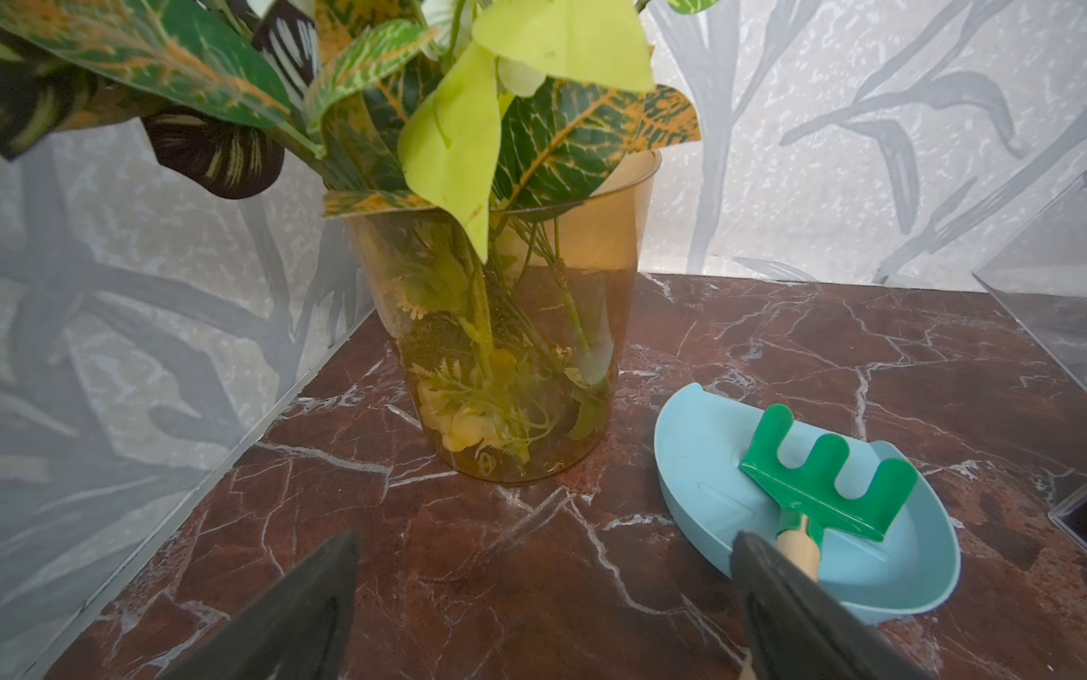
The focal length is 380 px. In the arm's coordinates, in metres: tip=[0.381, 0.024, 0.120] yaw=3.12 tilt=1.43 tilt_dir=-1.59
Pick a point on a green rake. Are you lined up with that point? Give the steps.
Green rake: pixel (824, 489)
Spot straight below the gripper: below the picture
Error right in the picture: about 0.155 m
Error up in the picture: about 0.080 m
Picture right, in the arm's axes = (cos(yaw), sin(yaw)) = (cos(3.12), sin(3.12)) = (-1.000, 0.022)
Picture up, in the arm's axes = (-sin(yaw), cos(yaw)) = (-0.022, -1.000)
Move = error right * picture right + error up * picture up = 0.155 * (-1.000, 0.022) + 0.080 * (-0.022, -1.000) = (-0.157, -0.077) m
Target = tip + move = (0.381, 0.024) + (-0.157, -0.077) = (0.224, -0.053) m
Length of the move = sqrt((-0.157)^2 + (-0.077)^2) = 0.175 m
Lined up (within 0.02 m)? 0.175 >= 0.02, so no
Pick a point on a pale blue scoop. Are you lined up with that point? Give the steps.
Pale blue scoop: pixel (700, 471)
Spot straight below the gripper: below the picture
Error right in the picture: about 0.096 m
Error up in the picture: about 0.102 m
Picture right, in the arm's axes = (cos(yaw), sin(yaw)) = (cos(3.12), sin(3.12)) = (-1.000, 0.022)
Picture up, in the arm's axes = (-sin(yaw), cos(yaw)) = (-0.022, -1.000)
Move = error right * picture right + error up * picture up = 0.096 * (-1.000, 0.022) + 0.102 * (-0.022, -1.000) = (-0.098, -0.100) m
Target = tip + move = (0.381, 0.024) + (-0.098, -0.100) = (0.283, -0.076) m
Length of the move = sqrt((-0.098)^2 + (-0.100)^2) = 0.140 m
Lined up (within 0.02 m)? 0.140 >= 0.02, so no
